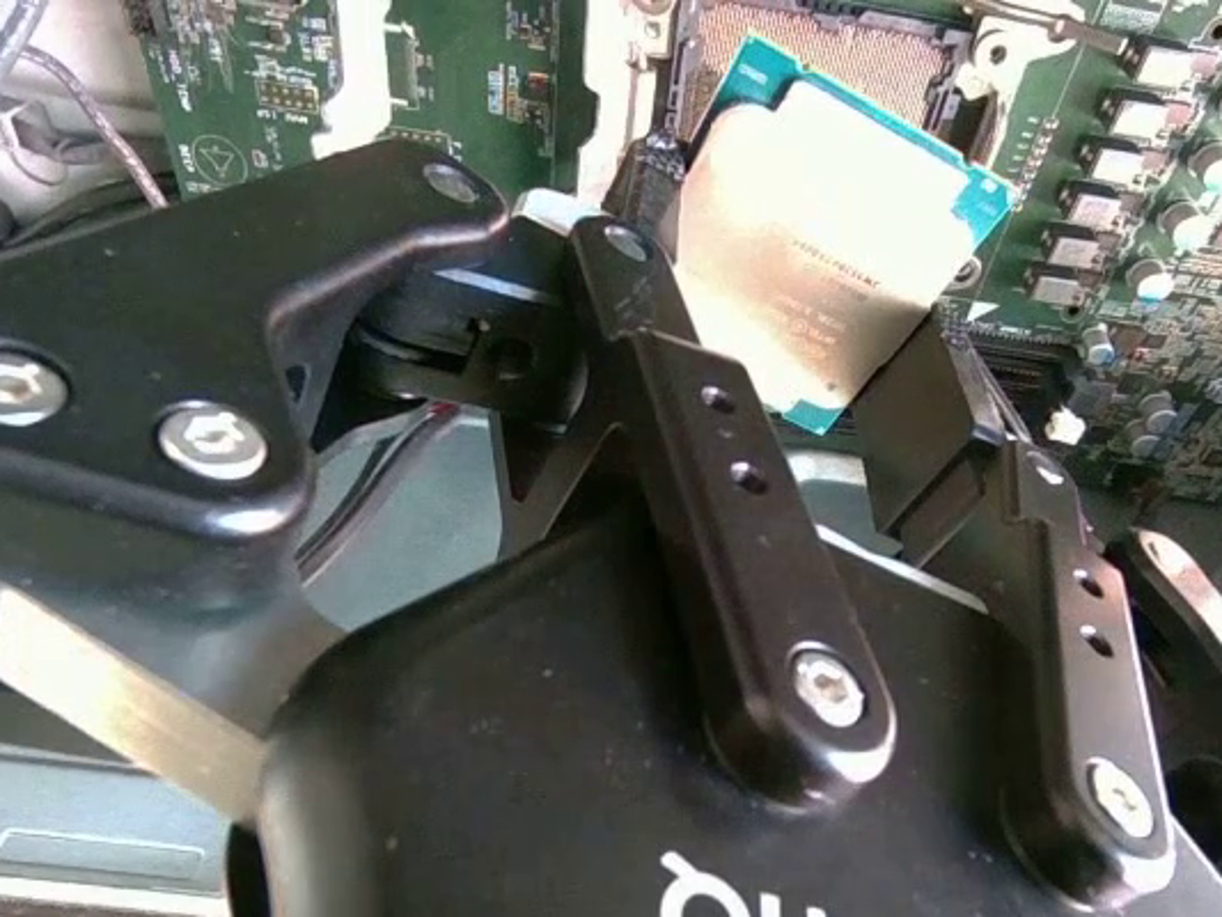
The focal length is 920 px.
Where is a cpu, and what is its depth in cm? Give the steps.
Pixel: (842, 218)
Edge pixels: (689, 175), (922, 316)
Size in pixels = √((922 − 689)² + (316 − 175)²) = 272 px
Real size ≈ 4.0 cm
Distance from the camera = focal length × real size / size in pixels = 920 × 4.0 / 272 = 13.5 cm
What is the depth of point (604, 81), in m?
0.183
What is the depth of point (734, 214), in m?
0.125
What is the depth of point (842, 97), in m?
0.117
